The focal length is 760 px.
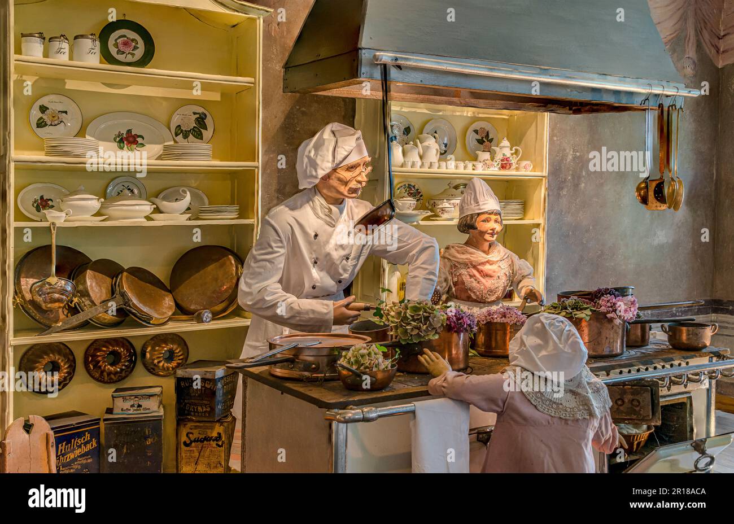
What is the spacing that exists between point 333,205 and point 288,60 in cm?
72

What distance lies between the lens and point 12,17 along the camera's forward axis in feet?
11.7

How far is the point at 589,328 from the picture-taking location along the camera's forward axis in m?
3.16

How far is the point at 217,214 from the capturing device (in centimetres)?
427

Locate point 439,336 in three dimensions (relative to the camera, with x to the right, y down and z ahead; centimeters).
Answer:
(27, 27, 283)

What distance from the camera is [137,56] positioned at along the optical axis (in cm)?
426

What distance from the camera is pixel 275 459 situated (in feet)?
9.30

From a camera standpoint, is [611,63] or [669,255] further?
[669,255]

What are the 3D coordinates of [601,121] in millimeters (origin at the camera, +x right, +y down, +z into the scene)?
(1834, -1104, 5988)

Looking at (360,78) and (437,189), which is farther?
(437,189)

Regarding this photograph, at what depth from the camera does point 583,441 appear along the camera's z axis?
265 centimetres

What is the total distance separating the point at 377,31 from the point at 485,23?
1.88ft

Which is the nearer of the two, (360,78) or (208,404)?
(360,78)

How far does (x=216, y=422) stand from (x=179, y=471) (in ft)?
1.18

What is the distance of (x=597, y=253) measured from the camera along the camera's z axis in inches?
240

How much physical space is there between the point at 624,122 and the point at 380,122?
2514 mm

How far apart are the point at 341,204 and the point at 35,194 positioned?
1.65 meters

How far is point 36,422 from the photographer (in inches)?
89.0

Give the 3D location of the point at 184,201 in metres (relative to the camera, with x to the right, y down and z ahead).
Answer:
(-1.01, -0.34, 4.23)

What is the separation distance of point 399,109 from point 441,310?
2.57 m

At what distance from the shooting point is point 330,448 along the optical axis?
248 centimetres

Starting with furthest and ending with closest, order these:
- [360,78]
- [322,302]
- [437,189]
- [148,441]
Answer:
[437,189] → [148,441] → [322,302] → [360,78]

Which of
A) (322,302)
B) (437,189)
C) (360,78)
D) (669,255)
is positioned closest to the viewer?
(360,78)
